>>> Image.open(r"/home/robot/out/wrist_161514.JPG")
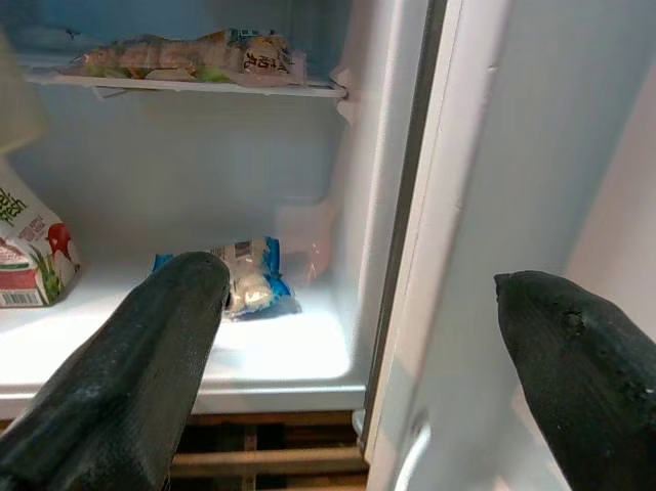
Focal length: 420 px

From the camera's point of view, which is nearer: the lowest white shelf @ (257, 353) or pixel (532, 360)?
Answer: Pixel (532, 360)
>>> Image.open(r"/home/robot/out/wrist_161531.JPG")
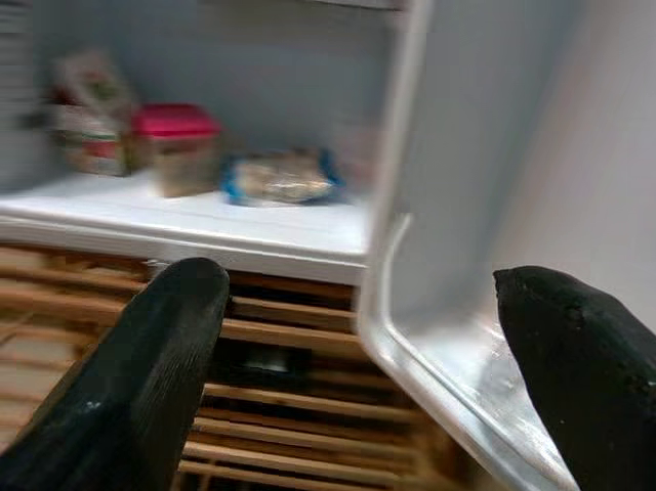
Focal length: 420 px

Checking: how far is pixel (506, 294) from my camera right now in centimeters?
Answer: 9.6 centimeters
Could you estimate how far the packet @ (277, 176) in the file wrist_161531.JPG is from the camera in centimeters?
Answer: 43.5 centimeters
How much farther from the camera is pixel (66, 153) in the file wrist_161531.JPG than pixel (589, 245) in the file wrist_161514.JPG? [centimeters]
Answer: 29.2 centimeters
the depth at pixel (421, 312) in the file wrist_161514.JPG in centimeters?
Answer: 16.0 centimeters
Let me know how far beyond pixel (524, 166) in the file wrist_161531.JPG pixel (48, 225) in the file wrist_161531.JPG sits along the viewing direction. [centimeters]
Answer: 16.6 centimeters
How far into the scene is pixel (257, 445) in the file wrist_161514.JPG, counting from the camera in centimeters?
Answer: 30.7 centimeters
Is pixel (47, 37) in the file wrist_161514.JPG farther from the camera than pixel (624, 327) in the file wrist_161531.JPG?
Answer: Yes
